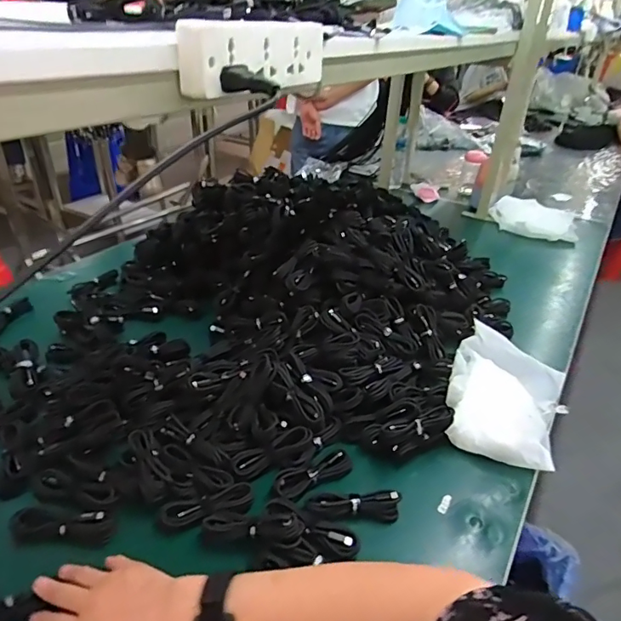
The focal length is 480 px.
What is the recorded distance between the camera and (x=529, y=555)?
108.5cm

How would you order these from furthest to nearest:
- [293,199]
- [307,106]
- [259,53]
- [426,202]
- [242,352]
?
[307,106]
[426,202]
[293,199]
[242,352]
[259,53]

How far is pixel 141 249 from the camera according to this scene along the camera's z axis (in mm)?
1042

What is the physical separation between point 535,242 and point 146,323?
3.328 ft

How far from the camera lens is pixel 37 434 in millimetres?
644

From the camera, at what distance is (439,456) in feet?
2.15

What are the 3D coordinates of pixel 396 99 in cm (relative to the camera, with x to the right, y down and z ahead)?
(25.4, -62.3, 141.1)

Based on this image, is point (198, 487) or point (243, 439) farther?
point (243, 439)

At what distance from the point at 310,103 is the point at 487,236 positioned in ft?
3.32

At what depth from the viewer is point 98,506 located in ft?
1.83

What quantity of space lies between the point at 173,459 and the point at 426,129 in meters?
1.96

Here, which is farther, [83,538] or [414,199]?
[414,199]

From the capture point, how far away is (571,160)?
200.2 centimetres

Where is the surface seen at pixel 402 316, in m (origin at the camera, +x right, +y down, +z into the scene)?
(0.161, 0.010, 0.838)

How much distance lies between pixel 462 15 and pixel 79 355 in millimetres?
1193

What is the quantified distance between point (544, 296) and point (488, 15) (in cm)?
71.6

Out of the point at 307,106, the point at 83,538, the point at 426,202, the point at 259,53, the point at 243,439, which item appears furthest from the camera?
the point at 307,106

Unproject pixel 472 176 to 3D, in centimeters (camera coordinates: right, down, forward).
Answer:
(50.4, -41.7, 149.1)

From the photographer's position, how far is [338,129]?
2063mm

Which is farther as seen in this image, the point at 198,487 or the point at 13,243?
the point at 13,243

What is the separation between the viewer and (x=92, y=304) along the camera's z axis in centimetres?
85.4

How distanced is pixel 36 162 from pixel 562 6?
7.001ft

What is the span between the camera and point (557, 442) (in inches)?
88.87
